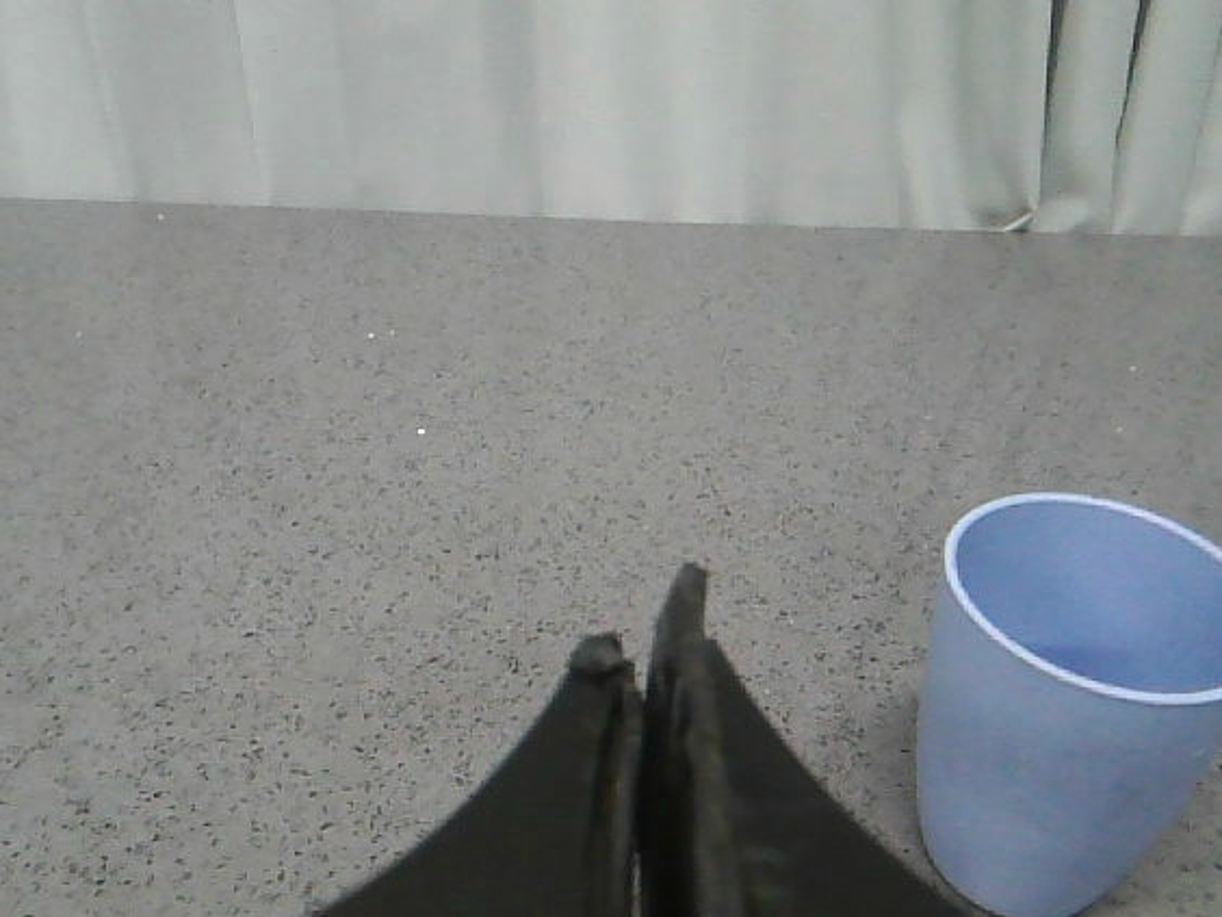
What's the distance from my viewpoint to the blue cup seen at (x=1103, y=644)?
31.0 centimeters
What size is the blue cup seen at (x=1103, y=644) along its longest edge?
11.9 centimeters
